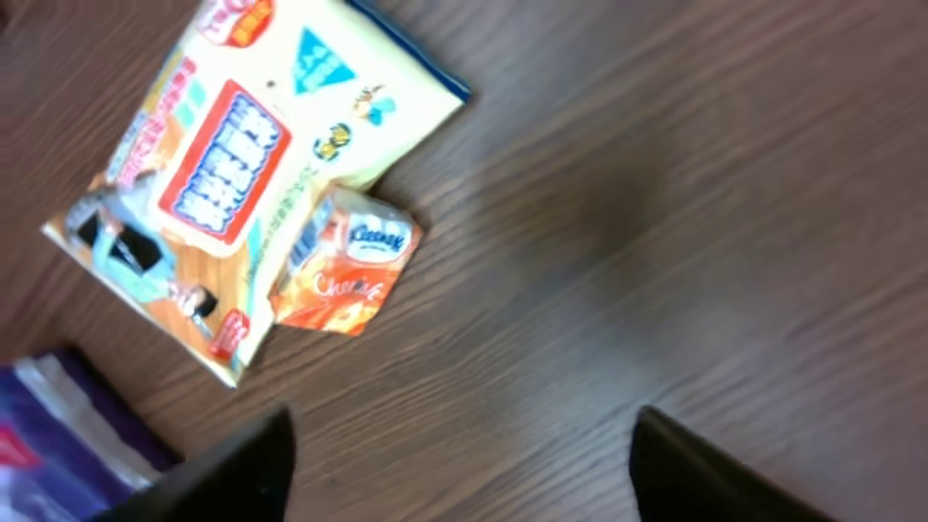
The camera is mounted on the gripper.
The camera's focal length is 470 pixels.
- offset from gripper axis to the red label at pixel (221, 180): Left by 13 centimetres and up by 1 centimetre
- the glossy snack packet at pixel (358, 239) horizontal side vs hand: Left
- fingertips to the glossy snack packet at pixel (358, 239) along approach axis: 14 centimetres
